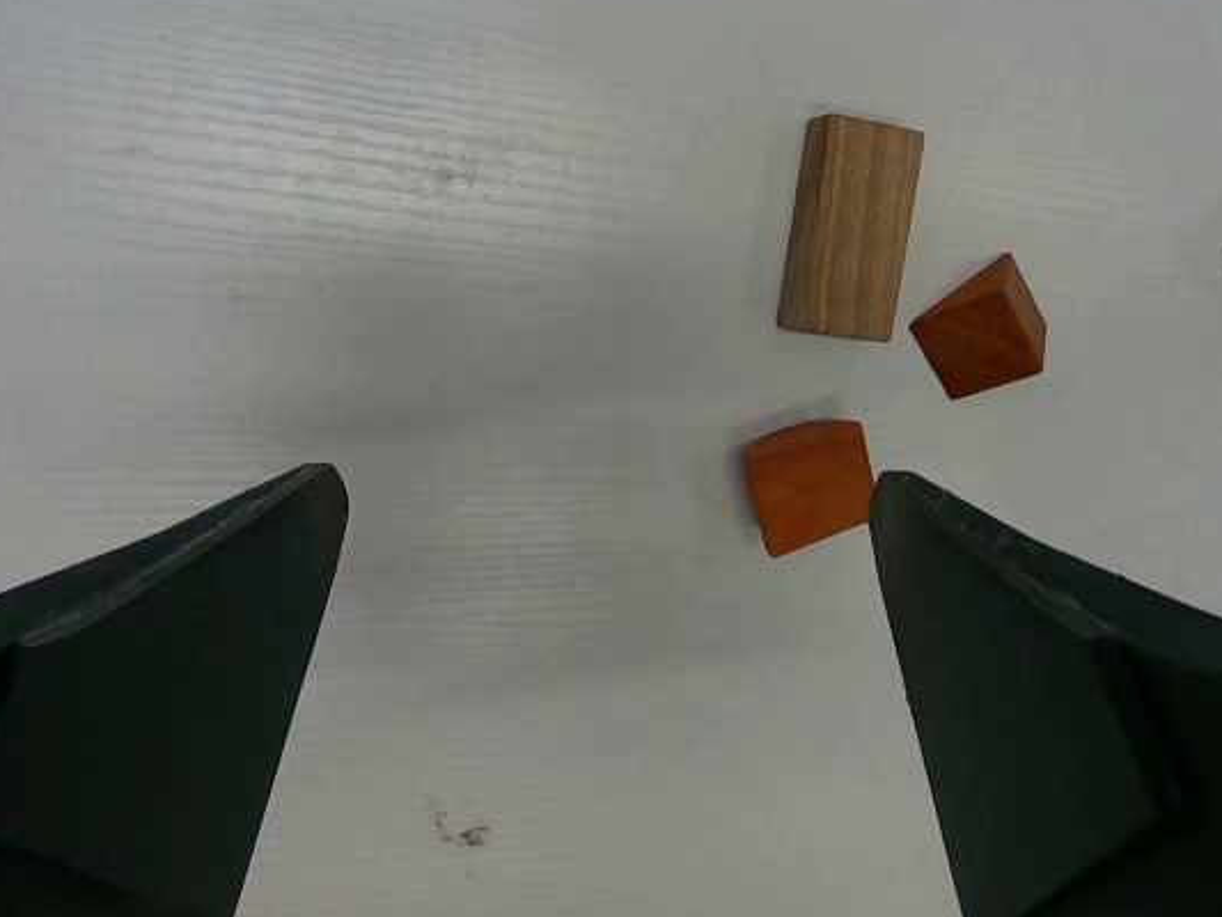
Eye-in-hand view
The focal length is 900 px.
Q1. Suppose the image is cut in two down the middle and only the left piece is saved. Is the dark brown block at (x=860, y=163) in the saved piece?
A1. No.

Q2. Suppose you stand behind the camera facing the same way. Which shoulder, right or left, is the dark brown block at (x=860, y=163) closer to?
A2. Right.

